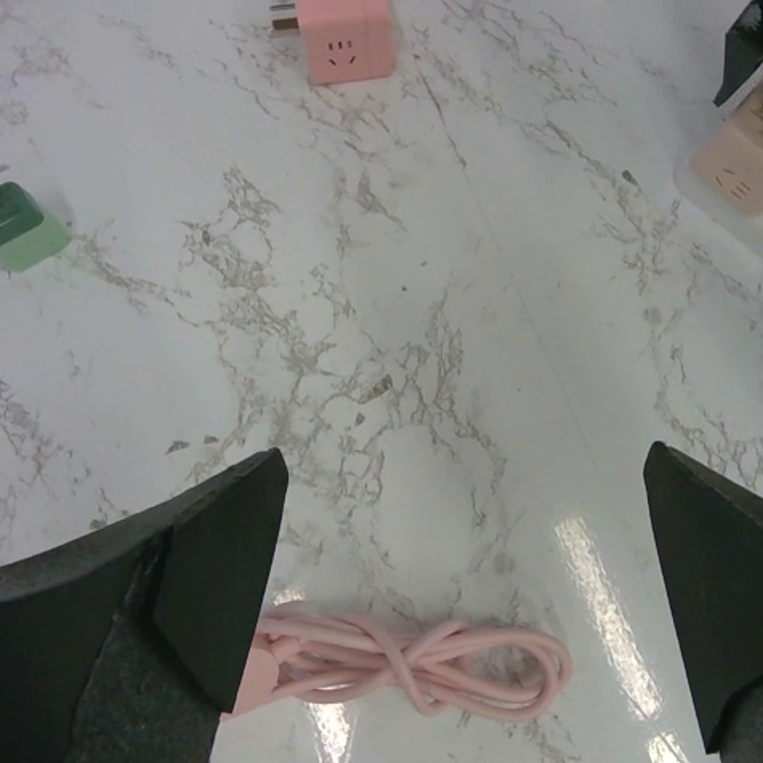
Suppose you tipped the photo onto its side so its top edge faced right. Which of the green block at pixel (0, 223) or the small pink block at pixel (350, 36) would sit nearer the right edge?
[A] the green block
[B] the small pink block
B
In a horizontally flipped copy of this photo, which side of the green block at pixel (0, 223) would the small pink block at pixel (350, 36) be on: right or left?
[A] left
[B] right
A
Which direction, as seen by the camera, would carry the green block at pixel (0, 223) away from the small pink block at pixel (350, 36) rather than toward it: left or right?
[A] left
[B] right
A
